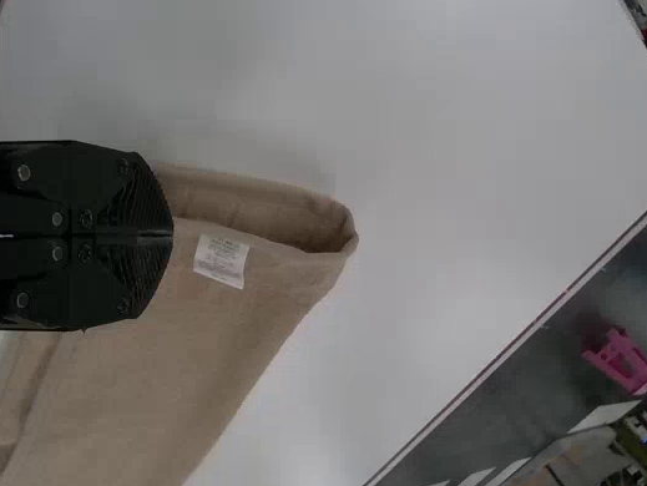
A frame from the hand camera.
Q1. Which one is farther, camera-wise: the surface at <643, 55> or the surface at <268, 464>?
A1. The surface at <268, 464>

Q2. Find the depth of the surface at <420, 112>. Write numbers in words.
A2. Thirty centimetres

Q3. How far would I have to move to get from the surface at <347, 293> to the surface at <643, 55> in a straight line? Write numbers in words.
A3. Twenty-nine centimetres

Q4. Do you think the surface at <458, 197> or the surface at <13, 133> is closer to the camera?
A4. The surface at <13, 133>

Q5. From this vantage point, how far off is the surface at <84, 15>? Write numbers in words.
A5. Nineteen centimetres

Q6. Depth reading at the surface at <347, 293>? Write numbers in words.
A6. Thirty-nine centimetres

